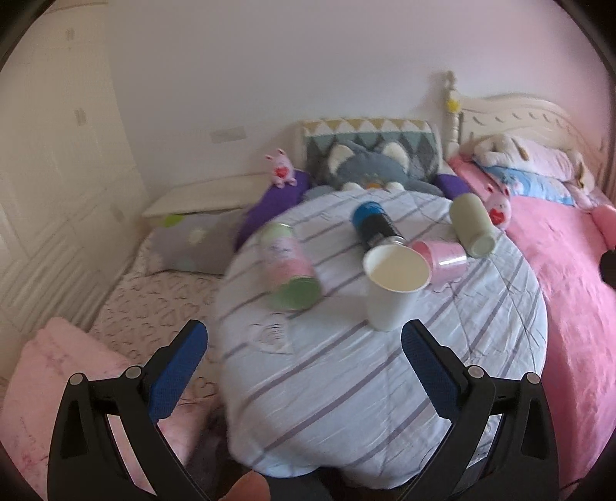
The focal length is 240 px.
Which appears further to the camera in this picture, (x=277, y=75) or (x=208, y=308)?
(x=277, y=75)

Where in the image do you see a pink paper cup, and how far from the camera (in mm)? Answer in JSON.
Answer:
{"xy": [443, 258], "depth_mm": 273}

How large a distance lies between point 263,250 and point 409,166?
0.90m

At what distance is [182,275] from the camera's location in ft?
3.47

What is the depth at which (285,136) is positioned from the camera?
1257 millimetres

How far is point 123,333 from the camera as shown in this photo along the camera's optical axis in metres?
0.81

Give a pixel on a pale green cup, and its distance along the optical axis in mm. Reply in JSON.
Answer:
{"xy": [474, 227], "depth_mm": 315}

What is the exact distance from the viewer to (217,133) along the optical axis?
1.30 metres

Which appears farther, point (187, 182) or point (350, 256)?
point (187, 182)

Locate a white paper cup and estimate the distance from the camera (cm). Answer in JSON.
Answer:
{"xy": [393, 285], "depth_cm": 21.6}

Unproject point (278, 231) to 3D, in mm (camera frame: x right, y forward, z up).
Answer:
(-36, 354, 34)

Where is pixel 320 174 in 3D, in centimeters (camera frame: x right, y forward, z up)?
(8.4, 106.6, 36.8)

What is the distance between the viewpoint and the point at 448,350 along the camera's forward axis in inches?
3.09

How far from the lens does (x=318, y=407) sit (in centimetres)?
20.8

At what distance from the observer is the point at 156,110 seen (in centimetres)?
121.2

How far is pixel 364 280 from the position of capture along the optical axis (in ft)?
1.10

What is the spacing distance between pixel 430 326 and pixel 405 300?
0.09 m

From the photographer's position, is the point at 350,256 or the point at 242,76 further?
the point at 242,76

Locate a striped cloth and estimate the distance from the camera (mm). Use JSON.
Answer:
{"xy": [347, 378], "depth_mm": 228}

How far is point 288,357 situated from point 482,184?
1.10 m

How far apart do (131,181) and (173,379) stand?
2.05 m
